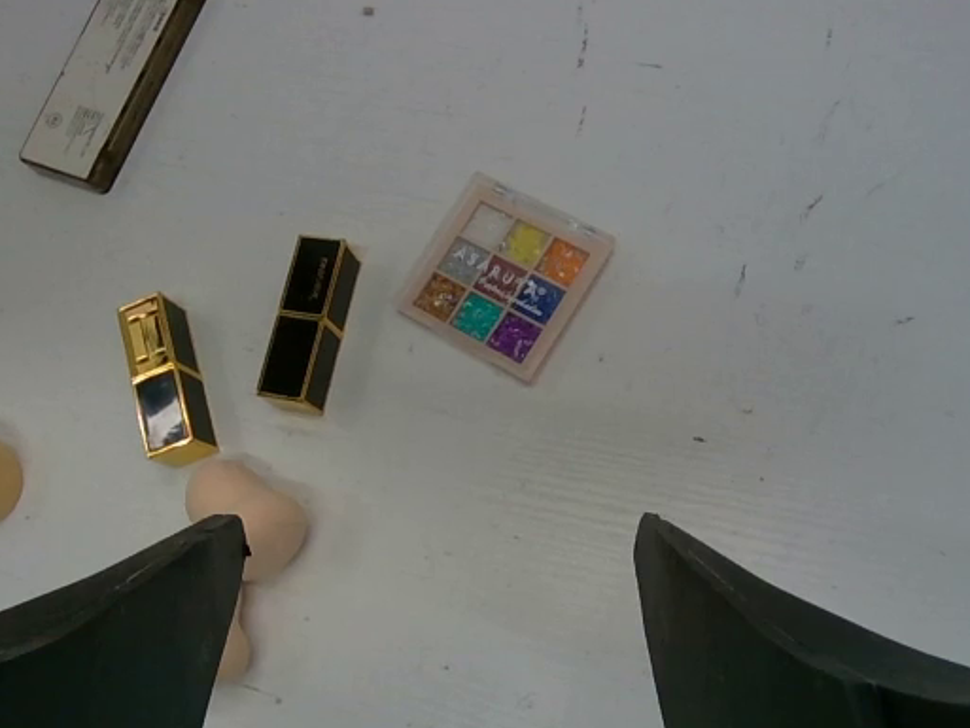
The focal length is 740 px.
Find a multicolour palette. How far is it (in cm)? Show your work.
Position in the image: (509, 267)
Opposite edges: (462, 346), (545, 207)
Size in pixels = √((545 − 462)² + (346 − 207)²) = 162 px
True size ≈ 7.2 cm
Depth = focal length × true size / size in pixels = 740 × 7.2 / 162 = 32.9 cm
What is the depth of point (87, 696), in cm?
9.0
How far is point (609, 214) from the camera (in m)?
0.32
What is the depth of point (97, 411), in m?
0.35
